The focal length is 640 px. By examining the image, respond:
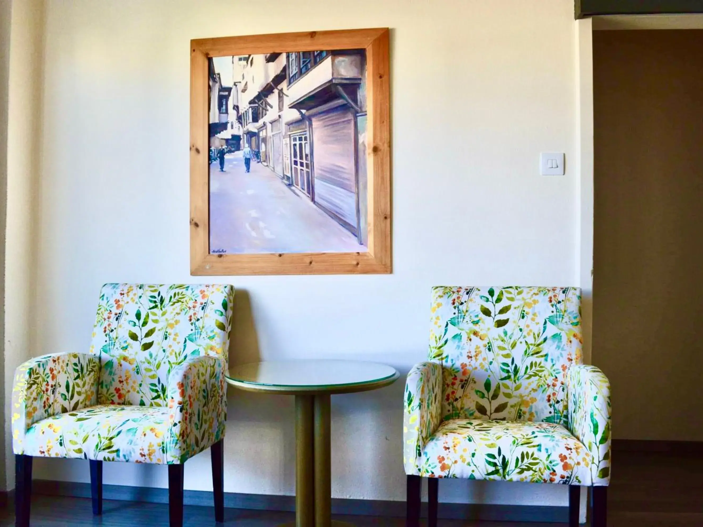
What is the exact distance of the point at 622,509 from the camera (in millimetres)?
2621

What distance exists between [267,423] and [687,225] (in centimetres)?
252

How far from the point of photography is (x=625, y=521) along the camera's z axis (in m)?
2.48

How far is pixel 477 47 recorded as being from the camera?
2.60m

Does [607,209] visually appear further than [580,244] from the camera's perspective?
Yes

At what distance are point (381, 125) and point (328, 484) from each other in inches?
55.9

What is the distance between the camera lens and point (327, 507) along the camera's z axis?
222cm

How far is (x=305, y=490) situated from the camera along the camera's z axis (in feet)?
7.25

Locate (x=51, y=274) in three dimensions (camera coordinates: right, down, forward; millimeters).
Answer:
(-1355, 48, 2909)

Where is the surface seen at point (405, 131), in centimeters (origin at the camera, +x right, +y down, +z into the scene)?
(23, -55, 264)

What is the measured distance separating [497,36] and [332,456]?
185cm

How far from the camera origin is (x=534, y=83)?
8.42 feet

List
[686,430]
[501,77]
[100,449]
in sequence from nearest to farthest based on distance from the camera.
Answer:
[100,449]
[501,77]
[686,430]

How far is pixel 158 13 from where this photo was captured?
2820 millimetres

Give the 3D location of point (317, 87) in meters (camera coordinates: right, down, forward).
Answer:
(-0.14, -0.74, 2.69)

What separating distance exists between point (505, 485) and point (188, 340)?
140 cm

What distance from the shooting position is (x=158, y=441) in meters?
2.09

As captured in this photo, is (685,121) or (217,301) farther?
(685,121)

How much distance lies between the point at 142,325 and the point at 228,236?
0.51 m

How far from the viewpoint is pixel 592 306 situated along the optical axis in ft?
8.30

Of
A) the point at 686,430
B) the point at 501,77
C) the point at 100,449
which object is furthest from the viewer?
the point at 686,430

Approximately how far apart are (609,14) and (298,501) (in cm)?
216
